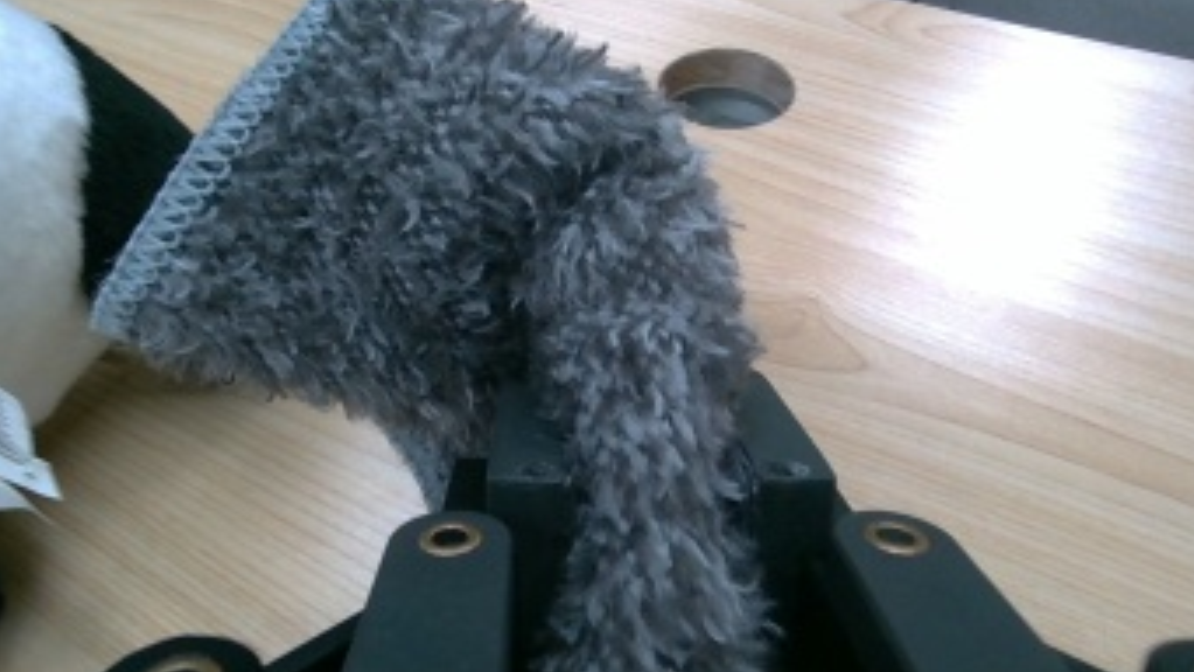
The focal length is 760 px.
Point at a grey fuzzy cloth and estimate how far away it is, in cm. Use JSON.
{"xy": [435, 225], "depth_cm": 9.0}
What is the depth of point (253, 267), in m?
0.095
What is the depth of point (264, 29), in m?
0.318
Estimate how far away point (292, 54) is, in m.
0.092
